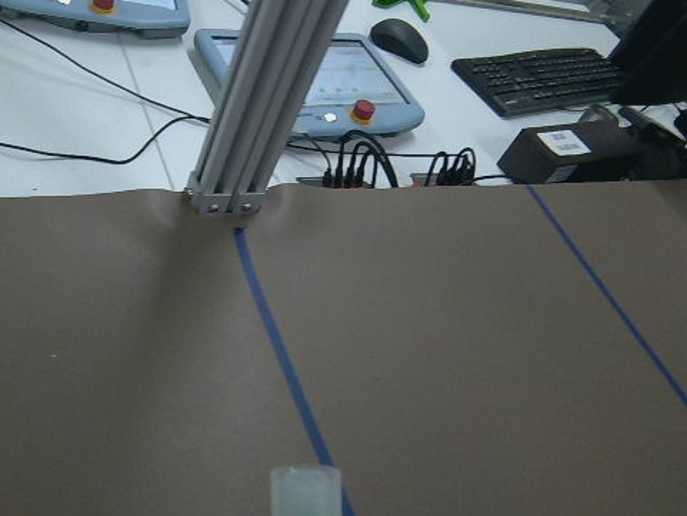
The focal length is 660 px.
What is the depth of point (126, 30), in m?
0.93
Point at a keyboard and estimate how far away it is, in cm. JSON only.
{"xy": [542, 77], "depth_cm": 121.1}
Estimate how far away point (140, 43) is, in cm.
92.6
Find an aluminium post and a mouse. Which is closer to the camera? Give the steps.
Aluminium post: at (276, 72), depth: about 49.5 cm
Mouse: at (399, 39), depth: about 112.1 cm
Compare the depths: 49.5 < 112.1
Answer: aluminium post
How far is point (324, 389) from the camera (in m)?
0.52
